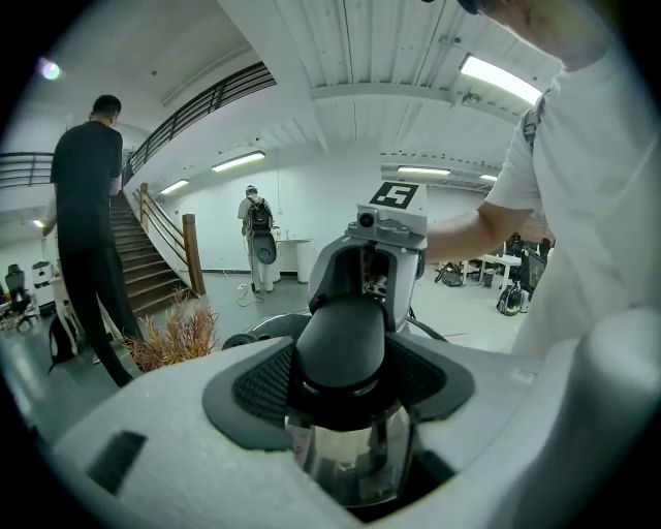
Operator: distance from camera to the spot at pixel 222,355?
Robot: 7.0 cm
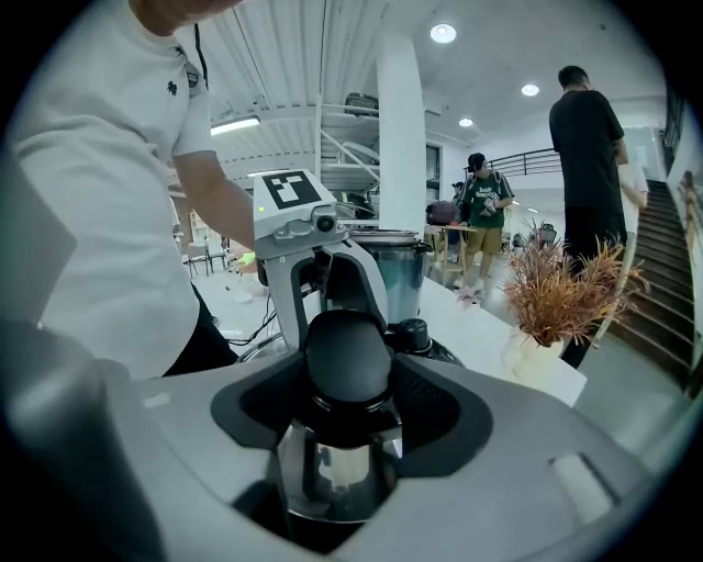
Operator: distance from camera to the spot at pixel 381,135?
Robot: 94.0 cm
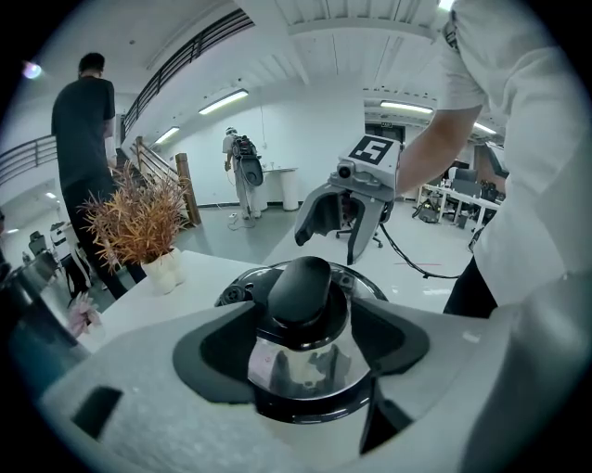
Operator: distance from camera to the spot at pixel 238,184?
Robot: 203.6 cm
